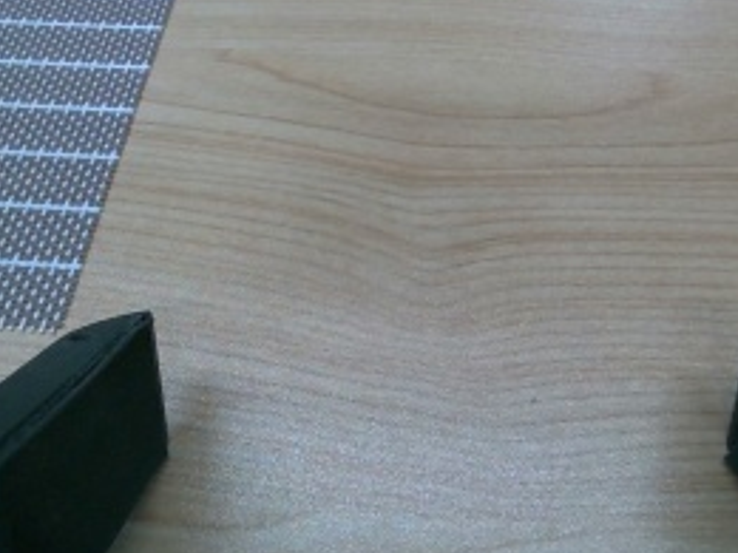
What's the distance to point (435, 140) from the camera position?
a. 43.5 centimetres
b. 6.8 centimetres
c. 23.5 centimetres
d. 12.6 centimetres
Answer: d. 12.6 centimetres
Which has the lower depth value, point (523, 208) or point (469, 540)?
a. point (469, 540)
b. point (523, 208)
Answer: a. point (469, 540)
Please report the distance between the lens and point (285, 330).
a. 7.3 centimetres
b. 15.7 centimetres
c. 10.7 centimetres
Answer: c. 10.7 centimetres
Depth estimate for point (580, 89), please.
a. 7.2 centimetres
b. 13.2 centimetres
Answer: b. 13.2 centimetres
